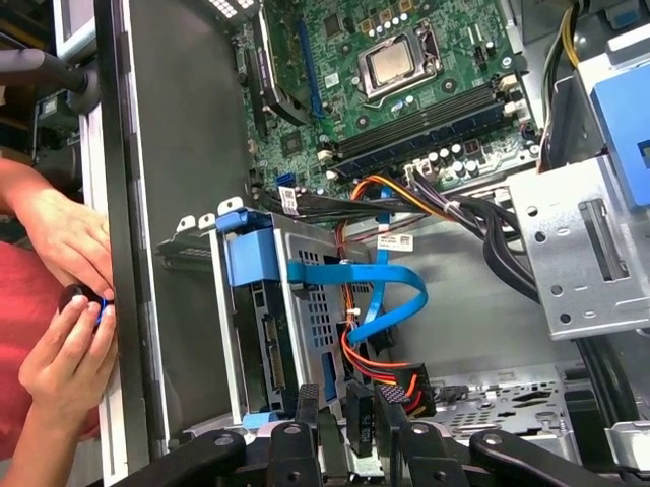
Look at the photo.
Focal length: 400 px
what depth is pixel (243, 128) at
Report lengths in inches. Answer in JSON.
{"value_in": 16.0}
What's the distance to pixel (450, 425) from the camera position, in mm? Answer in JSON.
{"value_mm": 214}
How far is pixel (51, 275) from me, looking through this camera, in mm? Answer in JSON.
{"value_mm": 633}
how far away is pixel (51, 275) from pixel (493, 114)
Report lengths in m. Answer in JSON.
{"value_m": 0.668}
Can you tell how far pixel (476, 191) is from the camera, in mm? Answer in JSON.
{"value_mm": 306}
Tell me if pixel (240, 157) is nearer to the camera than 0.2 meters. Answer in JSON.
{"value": false}
